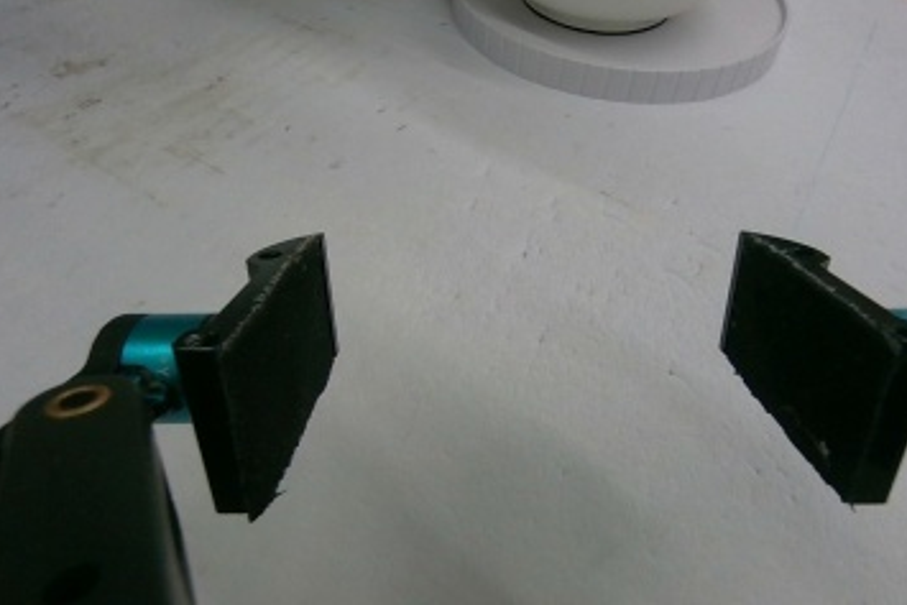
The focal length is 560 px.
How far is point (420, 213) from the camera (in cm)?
18.9
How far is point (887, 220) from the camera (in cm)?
19.9
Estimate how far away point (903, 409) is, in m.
0.074
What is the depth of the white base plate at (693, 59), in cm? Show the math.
True size ≈ 13.6 cm
Edges: (479, 48), (777, 48)
Size in pixels = 777 - 479 = 298 px
Distance = focal length × true size / size in pixels = 560 × 13.6 / 298 = 25.6 cm
